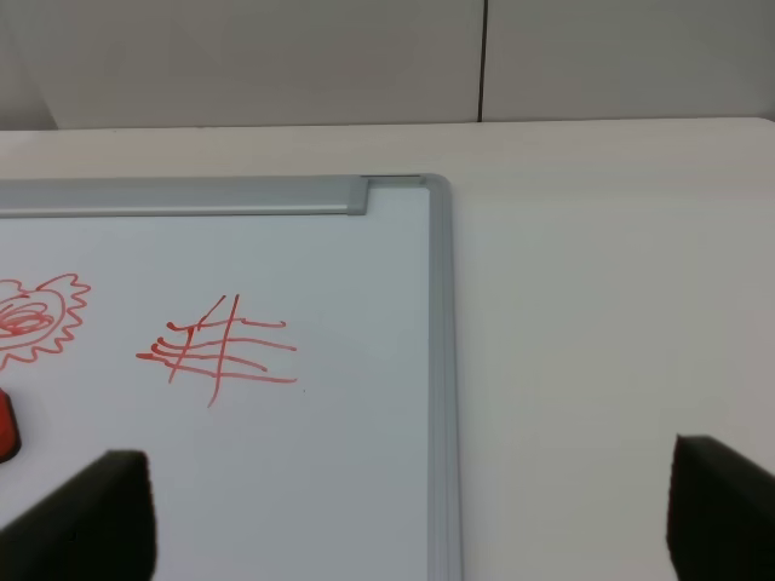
How far is the grid from where the picture was taken?
a: 847 mm
b: 500 mm
c: 174 mm
d: 295 mm
Answer: b
In the left-right direction, how far is the eraser from the fingers?
a: 225 mm left
b: 225 mm right
Answer: a
How far apart sideways are the gripper tips and the grid, and in what direction?
a: 107 mm left
b: 107 mm right
Answer: a
